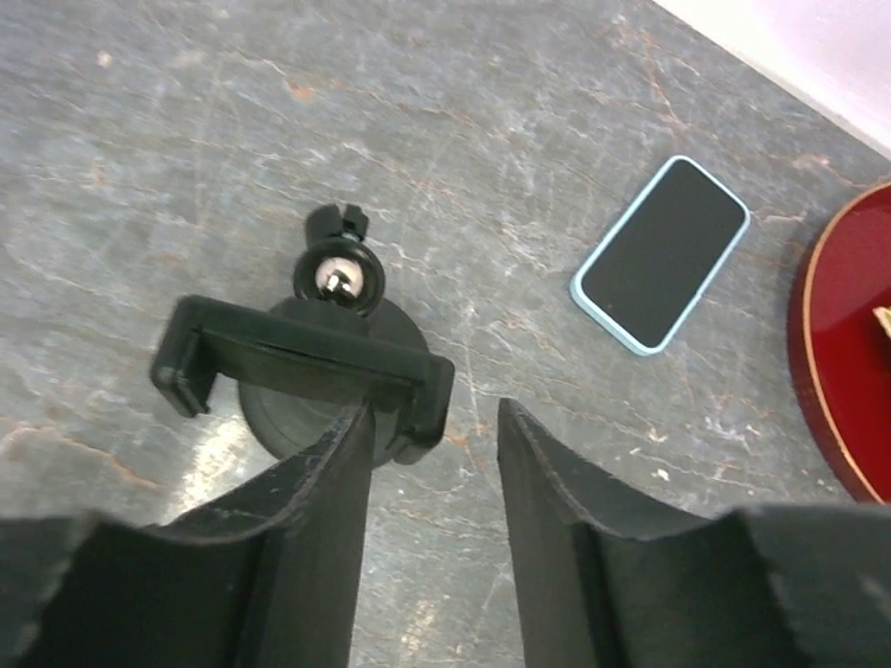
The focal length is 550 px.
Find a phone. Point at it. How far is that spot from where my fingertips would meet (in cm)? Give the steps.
Where the fingertips would meet: pixel (436, 411), depth ≈ 14.9 cm
Phone: pixel (660, 256), depth ≈ 37.5 cm
Ahead = object depth - fingertip depth = 37.5 - 14.9 = 22.6 cm
Right of the fingertips ≈ 15.2 cm
Down from the fingertips ≈ -7.5 cm
Straight-line distance = √(ahead² + right² + down²) = √(22.6² + 15.2² + (-7.5)²) = 28.2 cm
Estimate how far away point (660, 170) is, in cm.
39.7
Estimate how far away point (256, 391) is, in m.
0.30
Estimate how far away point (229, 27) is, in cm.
37.7
